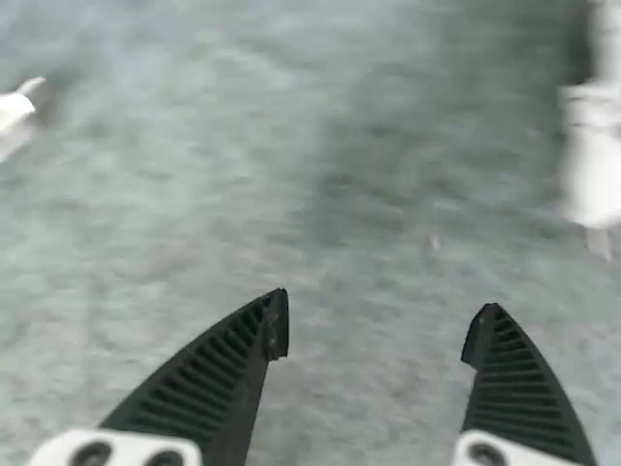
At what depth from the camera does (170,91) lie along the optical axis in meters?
0.131

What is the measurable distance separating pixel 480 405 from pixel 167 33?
125mm

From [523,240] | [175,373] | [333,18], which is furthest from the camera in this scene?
[523,240]

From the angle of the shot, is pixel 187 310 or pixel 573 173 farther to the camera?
pixel 187 310

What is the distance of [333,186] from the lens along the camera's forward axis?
0.461 ft

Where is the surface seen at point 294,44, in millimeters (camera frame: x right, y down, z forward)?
(-7, -55, 128)

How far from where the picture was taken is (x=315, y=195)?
14.1 centimetres

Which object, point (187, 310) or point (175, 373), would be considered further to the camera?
point (187, 310)

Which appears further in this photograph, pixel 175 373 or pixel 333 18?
pixel 333 18

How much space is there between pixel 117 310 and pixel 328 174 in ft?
0.286

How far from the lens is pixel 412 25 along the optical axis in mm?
127

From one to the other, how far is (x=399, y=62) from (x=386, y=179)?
3.5cm

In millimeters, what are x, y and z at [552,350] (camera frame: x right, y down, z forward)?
(84, 43, 159)

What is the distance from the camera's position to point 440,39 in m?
0.128

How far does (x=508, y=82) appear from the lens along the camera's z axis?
0.131m

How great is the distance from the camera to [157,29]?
0.126 meters

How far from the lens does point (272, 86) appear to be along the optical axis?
0.430ft

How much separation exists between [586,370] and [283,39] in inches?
6.17

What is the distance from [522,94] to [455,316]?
7.6 centimetres

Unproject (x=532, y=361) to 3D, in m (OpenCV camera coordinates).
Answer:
(0.047, 0.028, 0.097)

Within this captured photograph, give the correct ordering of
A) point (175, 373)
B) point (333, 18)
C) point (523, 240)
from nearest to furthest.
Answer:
1. point (175, 373)
2. point (333, 18)
3. point (523, 240)

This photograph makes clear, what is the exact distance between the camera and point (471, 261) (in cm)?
14.8

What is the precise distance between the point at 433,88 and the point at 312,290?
76 mm
